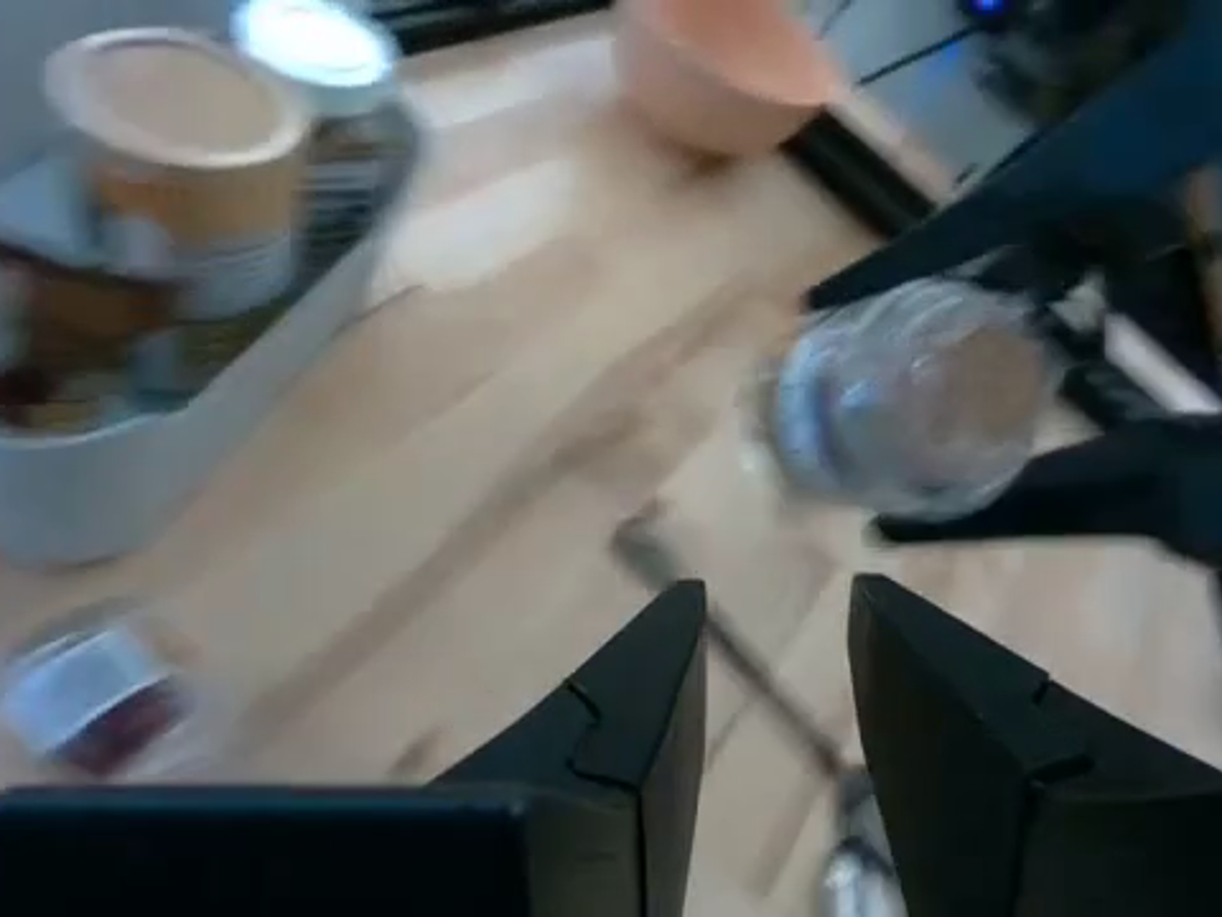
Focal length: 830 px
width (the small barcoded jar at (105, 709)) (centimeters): 4.9
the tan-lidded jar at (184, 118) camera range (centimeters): 21.8
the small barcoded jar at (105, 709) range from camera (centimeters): 20.2
